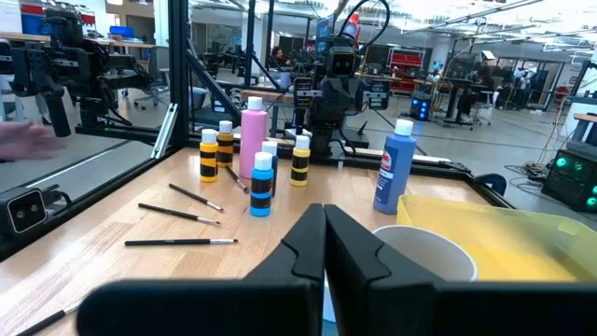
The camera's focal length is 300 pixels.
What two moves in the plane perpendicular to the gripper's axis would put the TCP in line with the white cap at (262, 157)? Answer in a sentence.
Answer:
In gripper coordinates, pointing the fingers straight at the white cap at (262, 157) calls for a shift of 2.5 inches to the left and 3.7 inches down.
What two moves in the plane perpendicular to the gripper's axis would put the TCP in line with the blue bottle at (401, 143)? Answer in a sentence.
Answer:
The in-plane displacement from the gripper axis to the blue bottle at (401, 143) amounts to 6.3 inches to the right and 3.4 inches down.
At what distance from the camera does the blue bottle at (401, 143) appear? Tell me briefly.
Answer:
19.7 inches from the camera.
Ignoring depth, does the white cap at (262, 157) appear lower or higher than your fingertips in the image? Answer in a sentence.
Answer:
In the image, the white cap at (262, 157) appears higher than the fingertips.
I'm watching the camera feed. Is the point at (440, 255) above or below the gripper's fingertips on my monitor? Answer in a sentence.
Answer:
The point at (440, 255) appears below the gripper's fingertips in the picture.
